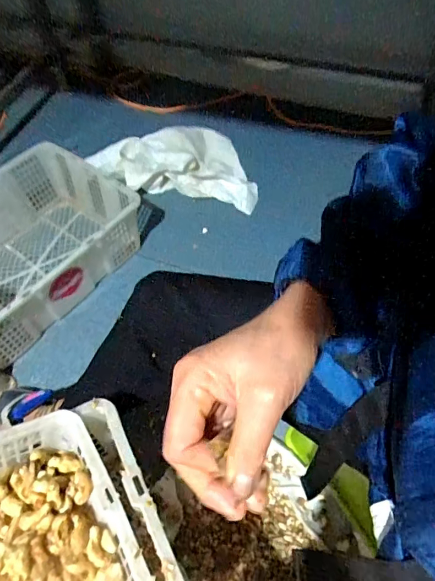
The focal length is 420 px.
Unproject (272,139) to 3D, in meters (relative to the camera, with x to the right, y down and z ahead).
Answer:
(0.163, -0.445, 1.237)

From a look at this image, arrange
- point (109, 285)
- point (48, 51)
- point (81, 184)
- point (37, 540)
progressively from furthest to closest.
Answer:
point (48, 51), point (81, 184), point (109, 285), point (37, 540)

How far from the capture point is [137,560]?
40.9 cm

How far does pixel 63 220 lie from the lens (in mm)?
1079

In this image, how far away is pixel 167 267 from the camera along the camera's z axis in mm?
1010

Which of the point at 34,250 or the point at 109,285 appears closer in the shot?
the point at 109,285

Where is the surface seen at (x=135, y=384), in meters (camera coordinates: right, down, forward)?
(-0.112, 0.128, 0.573)

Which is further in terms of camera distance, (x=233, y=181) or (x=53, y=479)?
(x=233, y=181)

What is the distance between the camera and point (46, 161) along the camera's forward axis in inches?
40.34

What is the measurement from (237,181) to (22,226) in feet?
1.827

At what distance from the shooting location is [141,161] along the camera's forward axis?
1119mm

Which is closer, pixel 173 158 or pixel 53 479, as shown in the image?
pixel 53 479

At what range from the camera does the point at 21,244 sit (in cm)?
102.8

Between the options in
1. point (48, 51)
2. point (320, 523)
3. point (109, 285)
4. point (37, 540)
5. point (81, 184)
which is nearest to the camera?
point (37, 540)

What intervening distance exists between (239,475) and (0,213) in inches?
38.00

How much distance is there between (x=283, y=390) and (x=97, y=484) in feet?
1.053

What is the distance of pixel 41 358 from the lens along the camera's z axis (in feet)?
2.850

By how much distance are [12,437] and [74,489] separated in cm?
8.9

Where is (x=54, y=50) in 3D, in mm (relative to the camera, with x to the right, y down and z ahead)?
(-485, -711, 1248)

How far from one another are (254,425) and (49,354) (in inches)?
29.49

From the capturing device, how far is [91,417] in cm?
51.2

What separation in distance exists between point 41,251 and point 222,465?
933 millimetres

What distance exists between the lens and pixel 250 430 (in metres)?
0.221
